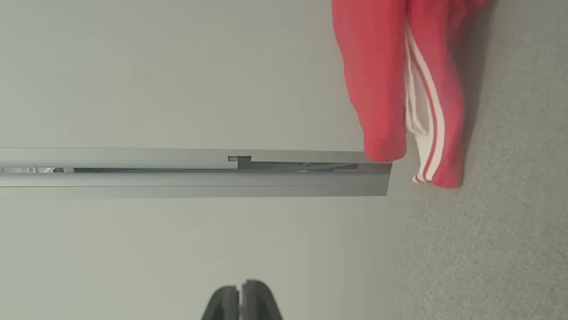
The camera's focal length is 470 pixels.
### The garment located at [399, 18] and the surface at [184, 55]: which is further from the camera?
The surface at [184, 55].

### The surface at [505, 178] and the surface at [567, 165]: which is further from the camera?
The surface at [505, 178].

### The surface at [490, 167] and the surface at [7, 86]: which is further from the camera?
The surface at [7, 86].

